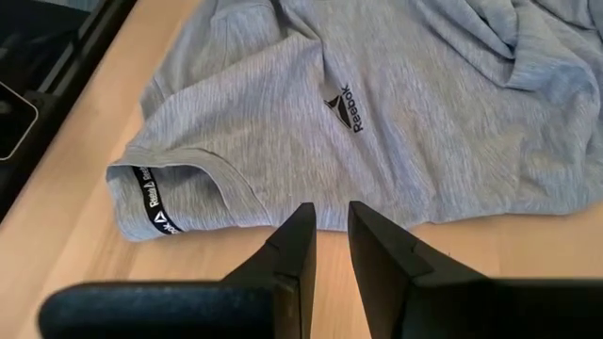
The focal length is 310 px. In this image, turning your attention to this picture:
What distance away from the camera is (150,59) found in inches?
10.03

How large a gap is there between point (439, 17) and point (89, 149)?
1.008 ft

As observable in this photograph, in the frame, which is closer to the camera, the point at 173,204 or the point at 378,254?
the point at 378,254

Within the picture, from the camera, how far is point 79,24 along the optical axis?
25.6 centimetres

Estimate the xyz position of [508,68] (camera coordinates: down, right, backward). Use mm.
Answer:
(-86, 175, -257)

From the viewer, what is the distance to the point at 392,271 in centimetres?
6.9

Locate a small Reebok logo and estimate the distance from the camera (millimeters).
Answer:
[344,108], 240 millimeters

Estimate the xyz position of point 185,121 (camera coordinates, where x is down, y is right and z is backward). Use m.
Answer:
(-0.033, -0.078, -0.206)

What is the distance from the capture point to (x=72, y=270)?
188 mm

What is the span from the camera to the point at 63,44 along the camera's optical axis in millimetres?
245

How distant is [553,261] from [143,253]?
27.1 centimetres

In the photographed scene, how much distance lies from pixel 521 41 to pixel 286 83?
0.193m

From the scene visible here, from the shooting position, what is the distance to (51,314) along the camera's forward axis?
0.035 metres

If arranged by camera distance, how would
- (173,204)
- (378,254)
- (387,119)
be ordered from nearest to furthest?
(378,254)
(173,204)
(387,119)

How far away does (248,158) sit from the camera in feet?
0.678

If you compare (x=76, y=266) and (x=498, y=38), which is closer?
(x=76, y=266)

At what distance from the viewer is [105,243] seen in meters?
0.195

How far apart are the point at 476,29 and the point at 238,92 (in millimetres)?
213
